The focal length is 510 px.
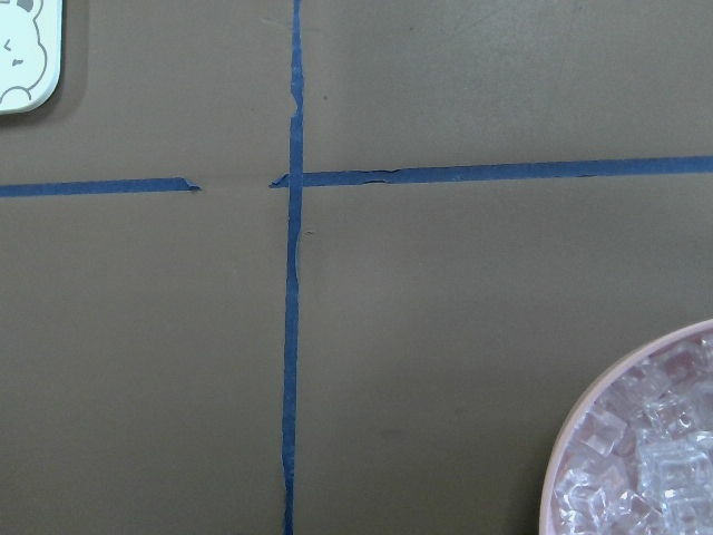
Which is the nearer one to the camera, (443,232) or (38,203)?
(443,232)

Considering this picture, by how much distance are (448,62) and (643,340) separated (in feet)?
0.711

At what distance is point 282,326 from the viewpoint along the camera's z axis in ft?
1.186

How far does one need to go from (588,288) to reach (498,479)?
0.134m

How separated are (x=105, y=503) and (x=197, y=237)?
0.689 feet

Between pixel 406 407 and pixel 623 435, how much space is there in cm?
12.9

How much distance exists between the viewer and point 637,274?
0.316 m

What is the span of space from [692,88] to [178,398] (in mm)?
398

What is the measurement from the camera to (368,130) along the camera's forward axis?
356 mm

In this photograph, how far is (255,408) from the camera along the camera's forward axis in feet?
1.189

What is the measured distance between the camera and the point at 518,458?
32.5cm

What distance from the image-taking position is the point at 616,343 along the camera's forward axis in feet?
1.038

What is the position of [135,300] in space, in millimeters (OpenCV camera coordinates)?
(-167, 26, 387)

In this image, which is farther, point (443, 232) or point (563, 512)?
point (443, 232)

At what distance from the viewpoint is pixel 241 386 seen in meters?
0.366

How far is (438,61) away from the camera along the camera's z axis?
0.348 metres

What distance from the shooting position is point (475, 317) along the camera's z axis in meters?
0.335

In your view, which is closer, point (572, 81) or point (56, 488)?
point (572, 81)

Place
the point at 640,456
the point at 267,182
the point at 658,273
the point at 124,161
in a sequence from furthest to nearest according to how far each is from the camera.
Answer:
the point at 124,161, the point at 267,182, the point at 658,273, the point at 640,456

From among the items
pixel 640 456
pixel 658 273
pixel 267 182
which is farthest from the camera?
pixel 267 182

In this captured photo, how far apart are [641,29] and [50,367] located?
481 millimetres

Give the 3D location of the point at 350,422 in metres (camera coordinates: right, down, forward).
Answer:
(-0.005, 0.106, 0.348)

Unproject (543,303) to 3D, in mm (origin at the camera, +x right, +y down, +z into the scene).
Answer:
(117, 24, 327)
